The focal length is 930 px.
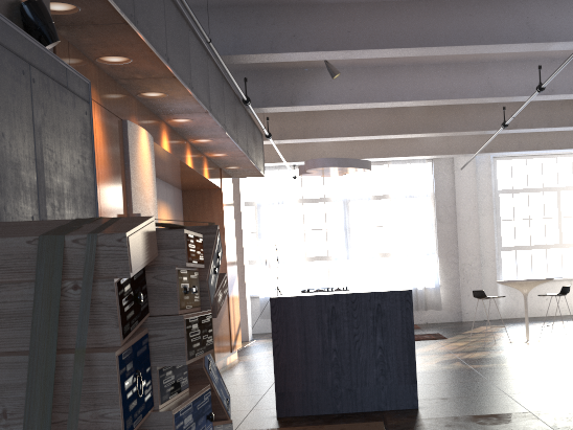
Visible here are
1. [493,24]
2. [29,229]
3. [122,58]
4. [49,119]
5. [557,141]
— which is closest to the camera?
[29,229]

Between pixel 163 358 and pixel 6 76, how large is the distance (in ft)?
5.08

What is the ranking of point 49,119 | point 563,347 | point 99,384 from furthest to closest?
point 563,347 > point 49,119 > point 99,384

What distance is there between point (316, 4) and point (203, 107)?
204 centimetres

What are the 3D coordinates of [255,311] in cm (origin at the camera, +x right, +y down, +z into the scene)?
(-69, 218, 2117)

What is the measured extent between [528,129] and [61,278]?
13942mm

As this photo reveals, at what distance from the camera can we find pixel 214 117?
30.7ft

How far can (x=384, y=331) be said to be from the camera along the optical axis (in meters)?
7.35

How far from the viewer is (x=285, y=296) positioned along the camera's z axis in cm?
749

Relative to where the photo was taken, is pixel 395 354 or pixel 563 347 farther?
pixel 563 347

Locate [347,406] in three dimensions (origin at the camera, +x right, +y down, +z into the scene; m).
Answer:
(0.48, 1.53, 7.33)

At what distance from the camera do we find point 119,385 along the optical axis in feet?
8.00

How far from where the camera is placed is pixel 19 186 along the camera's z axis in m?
3.84

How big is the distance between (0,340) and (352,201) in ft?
61.8

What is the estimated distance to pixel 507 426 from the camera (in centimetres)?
611

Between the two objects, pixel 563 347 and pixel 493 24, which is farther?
pixel 563 347

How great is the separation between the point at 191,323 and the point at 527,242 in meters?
19.1

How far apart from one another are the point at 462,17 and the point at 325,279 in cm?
1199

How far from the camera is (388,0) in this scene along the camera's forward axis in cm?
988

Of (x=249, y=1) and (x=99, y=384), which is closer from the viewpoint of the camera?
(x=99, y=384)

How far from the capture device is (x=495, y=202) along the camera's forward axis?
21115 millimetres

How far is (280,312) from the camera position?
7428mm

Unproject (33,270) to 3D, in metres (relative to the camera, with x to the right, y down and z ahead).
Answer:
(-0.65, 0.15, 2.51)
